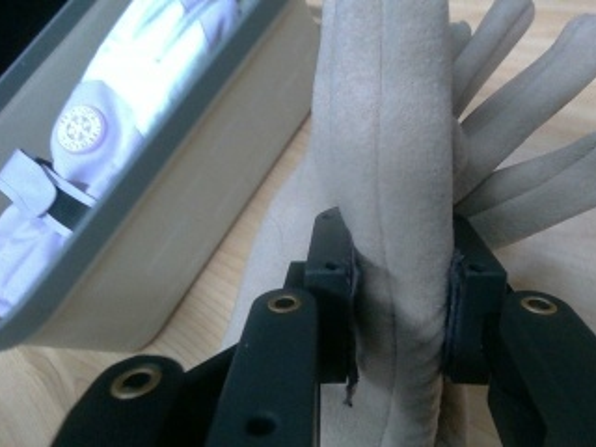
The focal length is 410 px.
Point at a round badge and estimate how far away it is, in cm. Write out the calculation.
Position in the image: (81, 123)
Edge pixels: (58, 129), (105, 129)
Span in the image = 105 - 58 = 47 px
Actual span ~ 2.9 cm
Depth = focal length * actual span / span in the image = 410 * 2.9 / 47 = 25.3 cm
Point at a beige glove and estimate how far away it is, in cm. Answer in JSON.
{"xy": [395, 162], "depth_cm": 7.6}
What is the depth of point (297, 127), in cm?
27.8
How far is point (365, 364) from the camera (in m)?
0.09
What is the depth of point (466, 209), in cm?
11.4
